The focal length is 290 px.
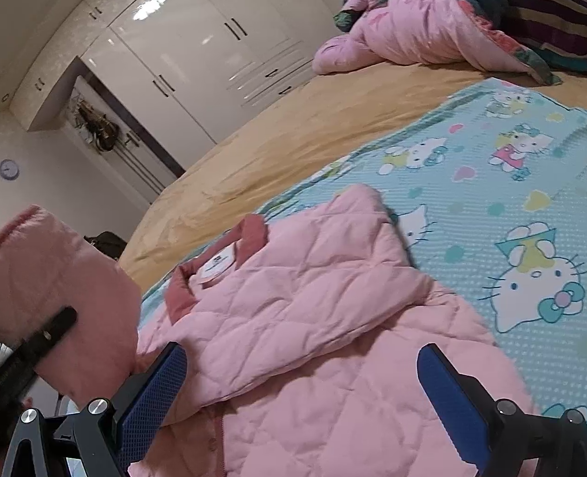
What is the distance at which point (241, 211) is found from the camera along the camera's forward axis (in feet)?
2.108

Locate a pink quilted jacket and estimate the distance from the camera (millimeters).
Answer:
[305, 334], 239 millimeters

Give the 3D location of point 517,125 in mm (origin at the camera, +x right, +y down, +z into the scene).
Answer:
(340, -187, 313)

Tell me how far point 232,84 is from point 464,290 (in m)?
2.569

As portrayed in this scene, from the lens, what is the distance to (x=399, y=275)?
9.33 inches

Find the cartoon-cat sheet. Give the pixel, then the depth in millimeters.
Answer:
(537,204), 223 millimeters

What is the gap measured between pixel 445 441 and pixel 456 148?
39.0 centimetres

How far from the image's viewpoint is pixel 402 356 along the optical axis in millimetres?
188

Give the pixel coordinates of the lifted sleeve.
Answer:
[54,288]

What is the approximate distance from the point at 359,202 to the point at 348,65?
3.751 ft

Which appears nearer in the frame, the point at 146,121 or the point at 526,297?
the point at 526,297

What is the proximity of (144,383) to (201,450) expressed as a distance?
0.246 m

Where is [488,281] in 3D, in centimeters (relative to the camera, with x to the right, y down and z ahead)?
(17.7, 3.5, 21.4)

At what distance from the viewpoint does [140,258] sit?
0.970m

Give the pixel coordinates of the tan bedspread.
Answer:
(281,125)

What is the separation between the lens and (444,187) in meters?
0.330

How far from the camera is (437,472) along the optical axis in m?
0.111

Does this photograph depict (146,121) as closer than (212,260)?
No

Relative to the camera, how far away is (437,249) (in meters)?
0.275

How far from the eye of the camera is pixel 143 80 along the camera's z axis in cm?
203.7

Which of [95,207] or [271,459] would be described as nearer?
[271,459]

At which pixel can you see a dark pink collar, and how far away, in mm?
[253,234], 450 mm
